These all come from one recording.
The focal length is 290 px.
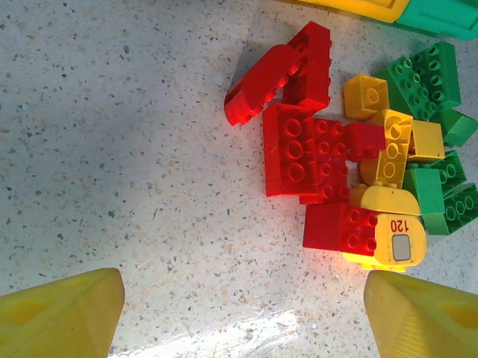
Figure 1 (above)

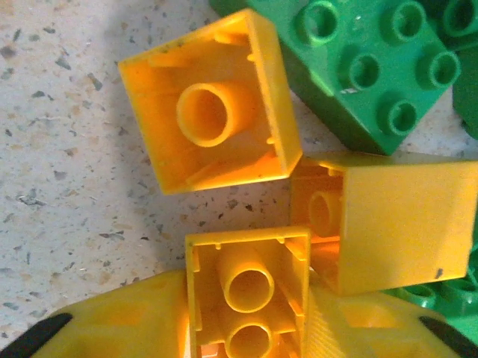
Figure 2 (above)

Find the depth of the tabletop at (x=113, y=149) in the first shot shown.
17.4 centimetres.
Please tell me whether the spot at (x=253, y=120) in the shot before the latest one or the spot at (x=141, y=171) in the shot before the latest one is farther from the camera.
The spot at (x=253, y=120) in the shot before the latest one.
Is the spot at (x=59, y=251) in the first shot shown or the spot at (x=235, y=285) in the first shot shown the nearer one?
The spot at (x=59, y=251) in the first shot shown.
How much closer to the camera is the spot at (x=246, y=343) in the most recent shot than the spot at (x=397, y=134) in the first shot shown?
16.1 centimetres.
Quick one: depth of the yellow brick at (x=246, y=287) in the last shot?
7.8 centimetres.
